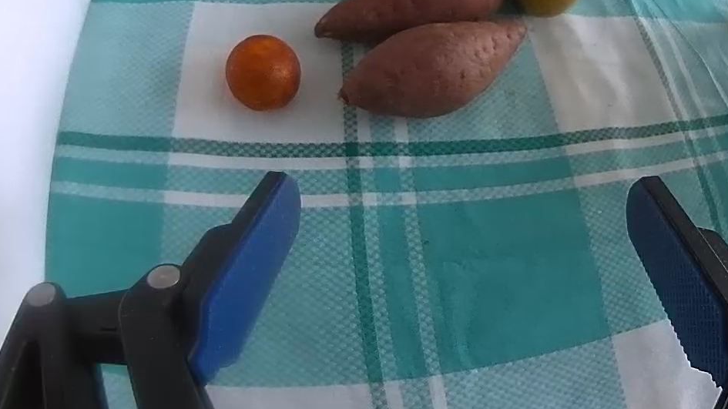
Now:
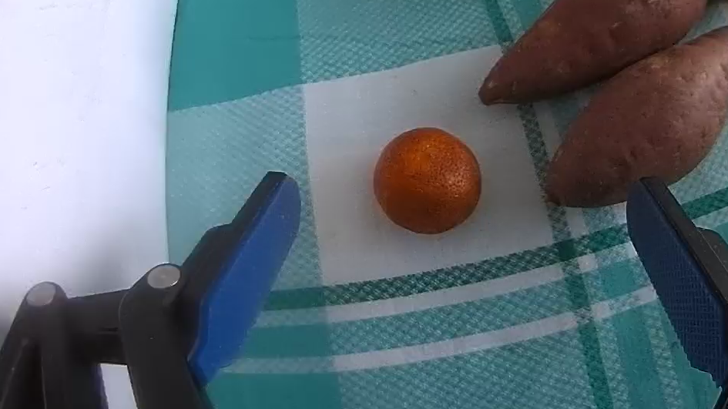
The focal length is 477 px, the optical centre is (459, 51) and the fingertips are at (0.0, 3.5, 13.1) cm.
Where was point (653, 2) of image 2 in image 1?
out of view
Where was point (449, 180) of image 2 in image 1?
[275, 65]
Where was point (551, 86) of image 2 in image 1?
[364, 28]
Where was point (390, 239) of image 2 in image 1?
[227, 111]
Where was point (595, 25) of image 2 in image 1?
out of view
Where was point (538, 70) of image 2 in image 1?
[356, 14]
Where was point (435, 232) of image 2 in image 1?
[259, 108]
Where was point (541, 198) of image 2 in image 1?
[337, 96]
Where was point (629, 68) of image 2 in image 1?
[420, 25]
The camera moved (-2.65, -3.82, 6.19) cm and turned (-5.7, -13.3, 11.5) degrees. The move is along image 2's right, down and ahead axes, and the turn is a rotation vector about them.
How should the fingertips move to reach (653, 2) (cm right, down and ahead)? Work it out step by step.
In image 1: out of view, so can't triangulate
Depth ~ 14.5 cm
Right of the camera ~ 6.3 cm
Down from the camera ~ -1.6 cm
Offset = (right, down, depth) - fingertips = (6.3, -1.6, 14.5) - (0.0, 3.5, 13.1) = (6.3, -5.1, 1.4) cm
Would closing now pinch that exact spot? no
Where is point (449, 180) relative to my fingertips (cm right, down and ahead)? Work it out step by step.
In image 1: (275, 65)
Lens distortion: small
Without the rotation = (275, 65) rotated by (5.7, 13.3, -11.5) degrees = (395, 42)
Shift in y = 42 - 180 = -138 px
Pixels from centre = 42 - 51 = -9 px
Depth = (focal length * move down - pixels from centre * move ahead) / shift = (477 * (-3.82) - (-9) * 6.19) / (-138) = (-1822.14 - (-55.71)) / (-138) = -1766.43 / (-138) = 12.8 cm
Right of the camera = (x - centre x) * depth / focal length = (449 - 459) * 12.8 / 477 = -0.3 cm
Down from the camera = (y - centre y) * depth / focal length = (180 - 51) * 12.8 / 477 = 3.5 cm
Offset = (right, down, depth) - fingertips = (-0.3, 3.5, 12.8) - (0.0, 3.5, 13.1) = (-0.3, 0.0, -0.3) cm
Would closing now pinch that exact spot? yes
